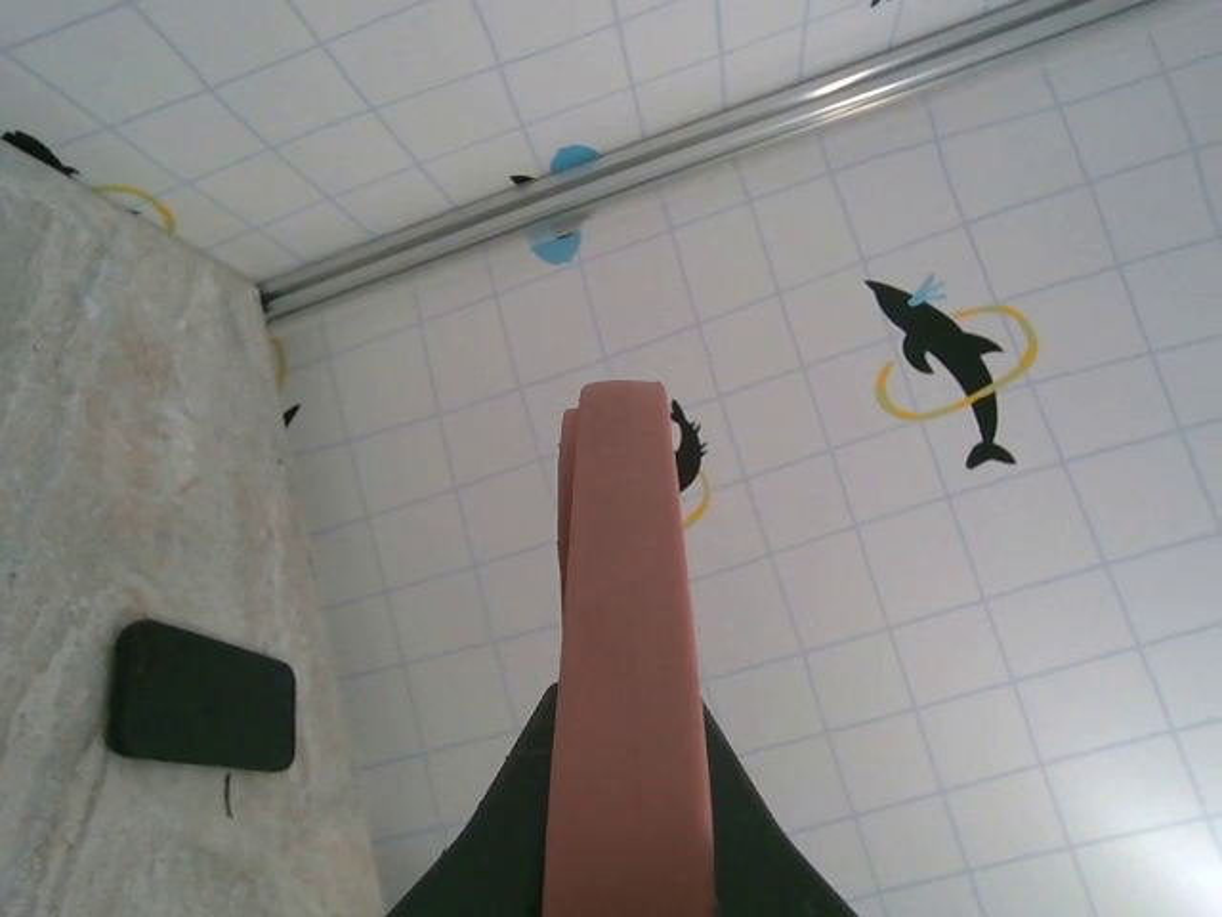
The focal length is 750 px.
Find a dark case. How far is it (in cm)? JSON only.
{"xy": [201, 698], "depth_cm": 44.2}
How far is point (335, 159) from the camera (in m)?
0.573
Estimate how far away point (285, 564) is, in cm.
58.4
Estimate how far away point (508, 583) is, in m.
0.665
